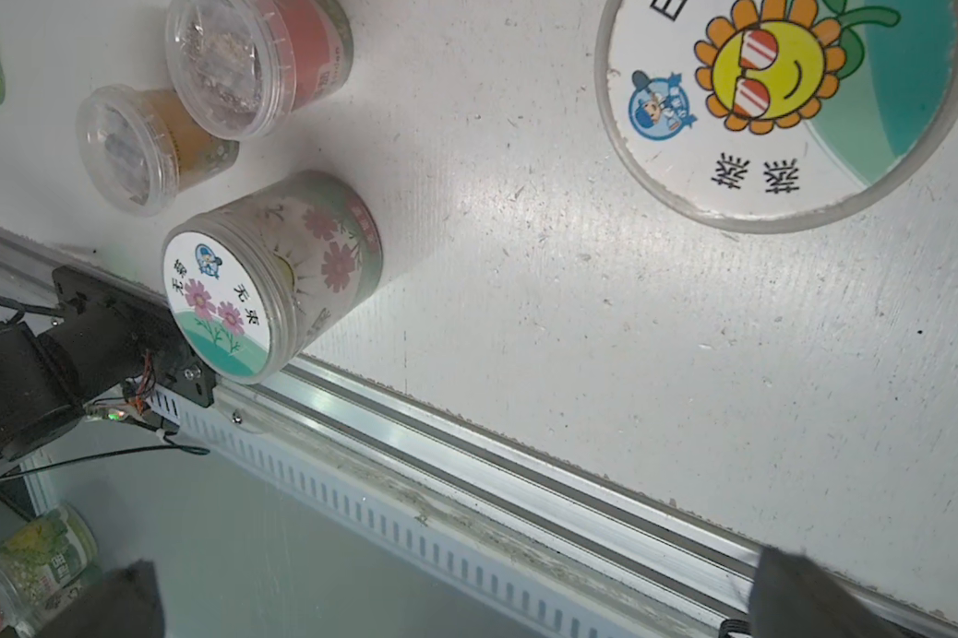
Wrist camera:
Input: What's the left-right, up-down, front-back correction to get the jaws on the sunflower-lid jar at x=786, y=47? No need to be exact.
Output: 0.09 m right, 0.06 m up and 0.09 m forward
